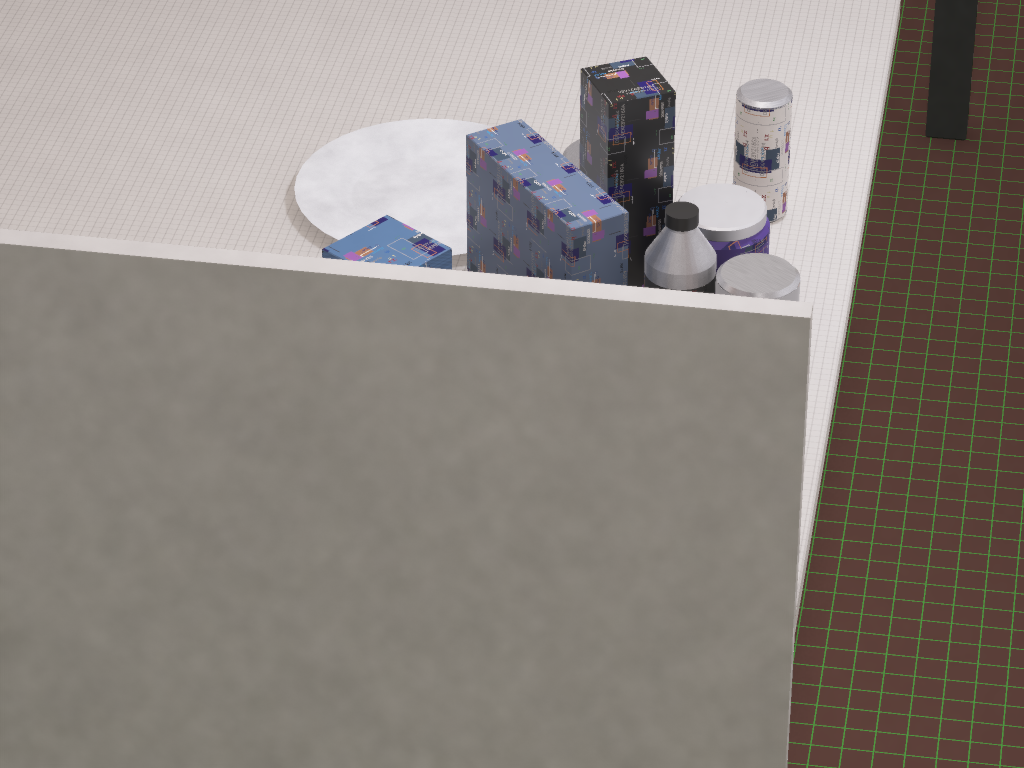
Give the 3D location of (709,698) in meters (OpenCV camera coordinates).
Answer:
(0.153, 0.244, 2.711)

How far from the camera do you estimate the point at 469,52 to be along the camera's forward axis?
3625 mm

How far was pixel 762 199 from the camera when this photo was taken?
3.184 m

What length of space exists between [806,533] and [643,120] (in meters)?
0.438

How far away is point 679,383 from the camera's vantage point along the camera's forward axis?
255.0cm

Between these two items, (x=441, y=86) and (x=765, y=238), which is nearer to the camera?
(x=765, y=238)

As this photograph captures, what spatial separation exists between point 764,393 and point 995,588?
1.413m

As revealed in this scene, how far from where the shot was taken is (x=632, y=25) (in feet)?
12.050

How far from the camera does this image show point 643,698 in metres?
2.722

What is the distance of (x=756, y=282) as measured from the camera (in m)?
3.057

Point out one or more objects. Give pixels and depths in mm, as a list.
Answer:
- box (630,146): 3157 mm

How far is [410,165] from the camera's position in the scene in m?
3.429

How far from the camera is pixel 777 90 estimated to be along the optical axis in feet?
10.787

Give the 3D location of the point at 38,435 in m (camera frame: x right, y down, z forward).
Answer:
(-0.363, 0.039, 2.679)

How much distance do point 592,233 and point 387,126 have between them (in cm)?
47.4

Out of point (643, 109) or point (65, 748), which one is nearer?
point (65, 748)

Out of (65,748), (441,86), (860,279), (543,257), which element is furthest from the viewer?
(860,279)

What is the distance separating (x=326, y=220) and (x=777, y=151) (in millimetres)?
433
